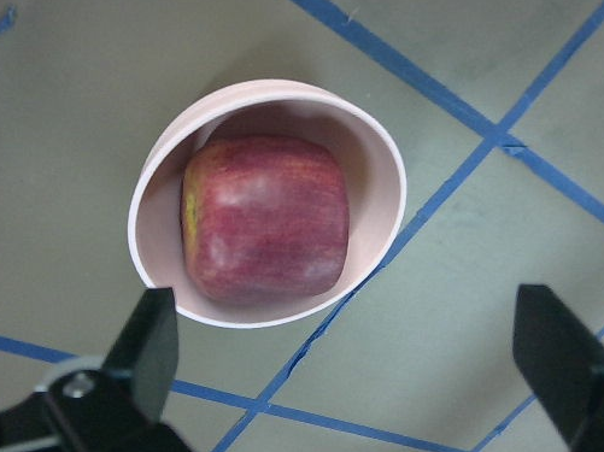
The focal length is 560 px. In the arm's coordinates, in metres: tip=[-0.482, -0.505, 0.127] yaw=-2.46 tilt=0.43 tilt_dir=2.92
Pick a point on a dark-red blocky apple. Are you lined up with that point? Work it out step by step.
Dark-red blocky apple: pixel (264, 207)
Spot straight below the gripper: (276, 155)
Offset right in the picture ~ -0.009 m
Offset up in the picture ~ -0.012 m
Picture right, in the arm's axes = (cos(yaw), sin(yaw)) = (cos(-2.46), sin(-2.46)) = (-0.777, -0.630)
Picture up, in the arm's axes = (-sin(yaw), cos(yaw)) = (0.630, -0.777)
Move = offset right * picture right + offset up * picture up = -0.009 * (-0.777, -0.630) + (-0.012) * (0.630, -0.777) = (-0.001, 0.015) m
Goal = tip + move = (-0.482, -0.505) + (-0.001, 0.015) = (-0.483, -0.490) m
Distance to move = sqrt((-0.001)**2 + 0.015**2) = 0.015 m
Lined up (within 0.02 m)? 0.015 < 0.02, so yes
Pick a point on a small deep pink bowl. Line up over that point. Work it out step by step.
Small deep pink bowl: pixel (369, 191)
Spot straight below the gripper: (276, 155)
Offset right in the picture ~ 0.045 m
Offset up in the picture ~ -0.032 m
Picture right, in the arm's axes = (cos(yaw), sin(yaw)) = (cos(-2.46), sin(-2.46)) = (-0.777, -0.630)
Picture up, in the arm's axes = (-sin(yaw), cos(yaw)) = (0.630, -0.777)
Move = offset right * picture right + offset up * picture up = 0.045 * (-0.777, -0.630) + (-0.032) * (0.630, -0.777) = (-0.055, -0.003) m
Goal = tip + move = (-0.482, -0.505) + (-0.055, -0.003) = (-0.537, -0.508) m
Distance to move = sqrt((-0.055)**2 + (-0.003)**2) = 0.055 m
Already lined up (within 0.02 m)? 0.055 >= 0.02, so no
